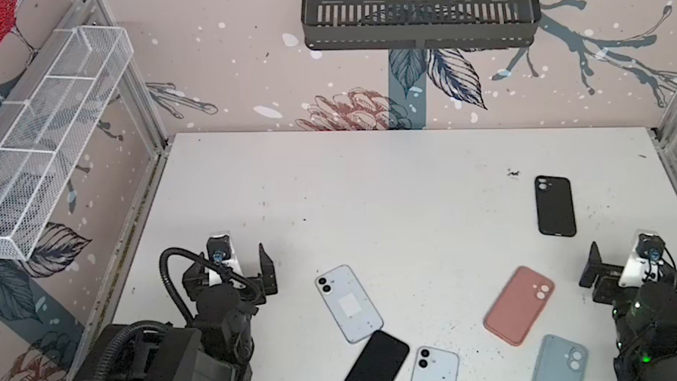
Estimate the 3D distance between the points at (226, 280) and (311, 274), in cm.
24.1
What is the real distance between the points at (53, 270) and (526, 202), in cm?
89.1
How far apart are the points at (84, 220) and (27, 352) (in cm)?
25.8
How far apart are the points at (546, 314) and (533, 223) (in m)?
0.194
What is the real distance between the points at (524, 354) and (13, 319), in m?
0.812
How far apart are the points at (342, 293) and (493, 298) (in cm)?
27.4
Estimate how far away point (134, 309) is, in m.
0.980
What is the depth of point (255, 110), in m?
1.228
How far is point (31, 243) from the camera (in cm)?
68.6
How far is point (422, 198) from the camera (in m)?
1.117
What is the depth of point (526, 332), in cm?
92.8
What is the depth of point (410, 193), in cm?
112.6
